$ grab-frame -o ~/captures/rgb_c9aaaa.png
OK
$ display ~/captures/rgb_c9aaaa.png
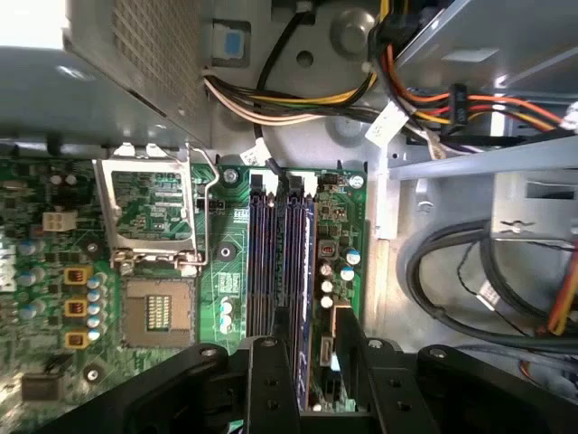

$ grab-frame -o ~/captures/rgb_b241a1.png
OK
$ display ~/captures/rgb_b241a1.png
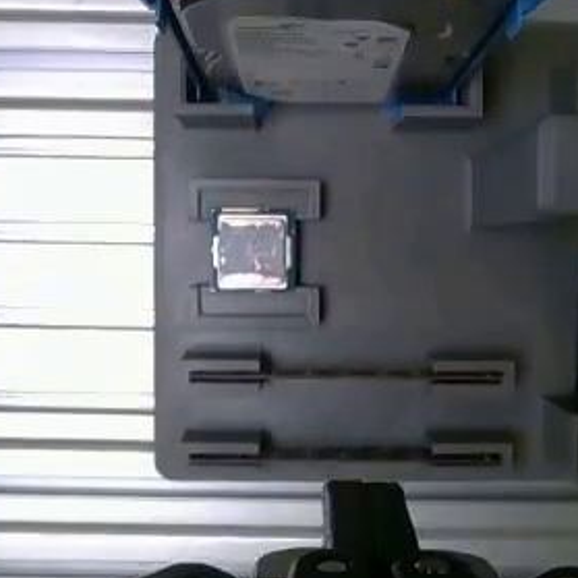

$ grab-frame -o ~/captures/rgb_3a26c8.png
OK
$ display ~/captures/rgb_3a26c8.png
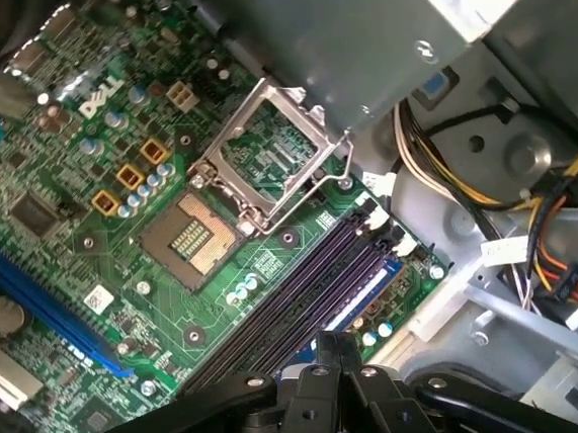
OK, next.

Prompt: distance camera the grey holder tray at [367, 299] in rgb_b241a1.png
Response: about 37.0 centimeters

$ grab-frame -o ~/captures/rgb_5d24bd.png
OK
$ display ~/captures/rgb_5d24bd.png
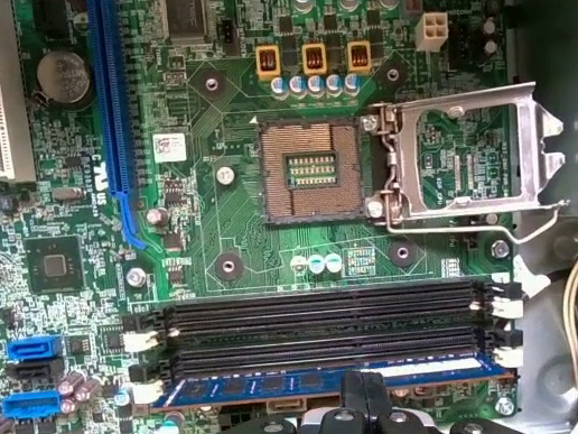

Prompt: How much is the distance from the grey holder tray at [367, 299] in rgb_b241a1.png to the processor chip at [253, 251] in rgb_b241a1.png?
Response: about 5.6 centimeters

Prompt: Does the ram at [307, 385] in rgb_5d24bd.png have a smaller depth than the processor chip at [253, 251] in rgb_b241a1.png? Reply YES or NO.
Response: YES

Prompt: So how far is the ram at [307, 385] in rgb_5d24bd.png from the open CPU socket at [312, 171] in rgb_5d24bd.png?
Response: about 8.7 centimeters

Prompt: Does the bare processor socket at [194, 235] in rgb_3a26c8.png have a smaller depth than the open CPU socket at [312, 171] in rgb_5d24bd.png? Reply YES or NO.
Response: NO

